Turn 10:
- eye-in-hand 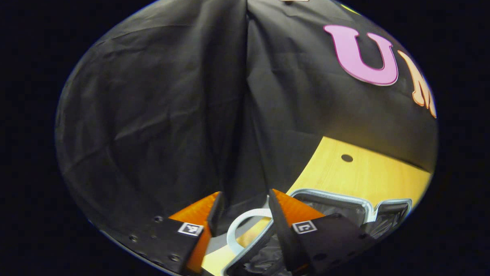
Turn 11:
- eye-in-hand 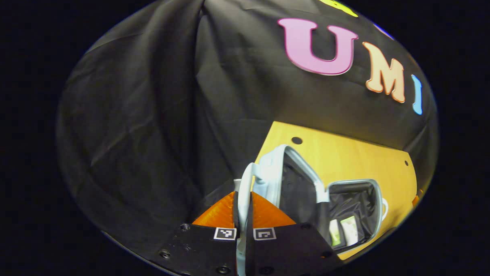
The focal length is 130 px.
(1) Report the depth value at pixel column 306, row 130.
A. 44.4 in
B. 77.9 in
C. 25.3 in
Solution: C.
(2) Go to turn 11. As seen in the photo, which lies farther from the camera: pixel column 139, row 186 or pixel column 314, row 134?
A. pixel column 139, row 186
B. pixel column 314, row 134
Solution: B.
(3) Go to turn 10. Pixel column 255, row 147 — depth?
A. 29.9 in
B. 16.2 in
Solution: A.
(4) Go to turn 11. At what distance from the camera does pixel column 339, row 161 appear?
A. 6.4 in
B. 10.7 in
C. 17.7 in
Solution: C.
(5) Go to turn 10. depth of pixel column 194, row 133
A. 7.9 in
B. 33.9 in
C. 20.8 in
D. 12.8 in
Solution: C.
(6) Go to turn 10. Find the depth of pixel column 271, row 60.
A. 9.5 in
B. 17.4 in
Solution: B.
